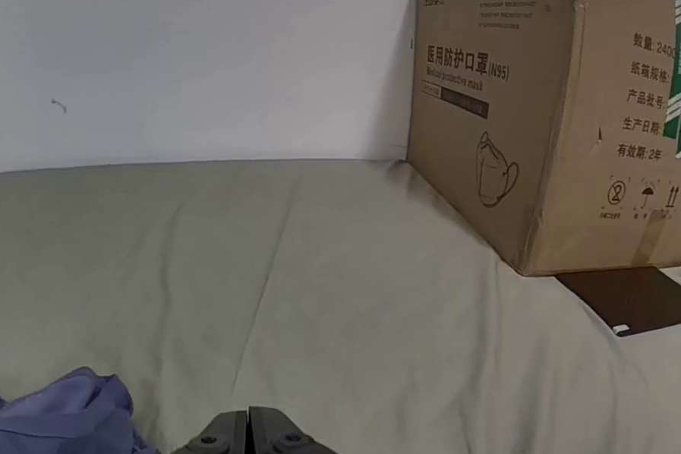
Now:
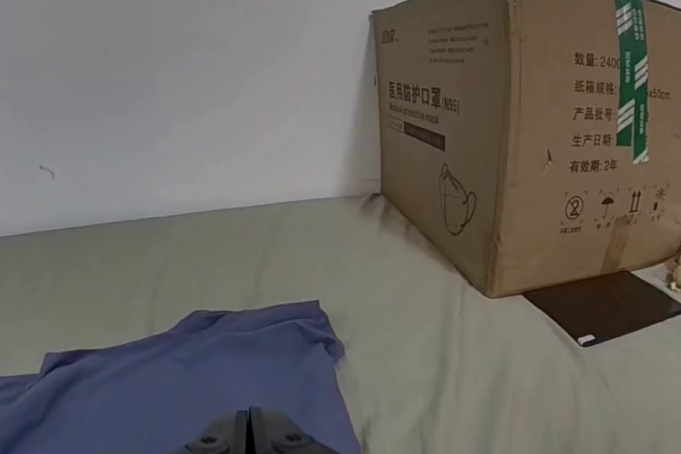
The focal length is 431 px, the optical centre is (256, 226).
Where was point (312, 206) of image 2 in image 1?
[335, 165]
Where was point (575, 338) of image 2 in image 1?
[610, 326]
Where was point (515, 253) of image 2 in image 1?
[555, 232]
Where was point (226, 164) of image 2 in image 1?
[250, 113]
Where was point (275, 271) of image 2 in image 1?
[299, 225]
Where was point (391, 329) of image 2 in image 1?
[424, 296]
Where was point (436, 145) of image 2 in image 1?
[478, 112]
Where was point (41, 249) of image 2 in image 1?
[46, 185]
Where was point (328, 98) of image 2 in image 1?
[362, 55]
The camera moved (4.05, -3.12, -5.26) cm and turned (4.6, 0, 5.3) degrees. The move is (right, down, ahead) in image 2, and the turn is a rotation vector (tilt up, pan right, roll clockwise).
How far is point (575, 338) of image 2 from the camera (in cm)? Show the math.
In image 1: (610, 326)
Lens distortion: too large to triangulate
Estimated depth ≈ 48.8 cm
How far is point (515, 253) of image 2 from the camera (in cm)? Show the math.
In image 1: (555, 232)
Lens distortion: too large to triangulate
Estimated depth ≈ 59.9 cm
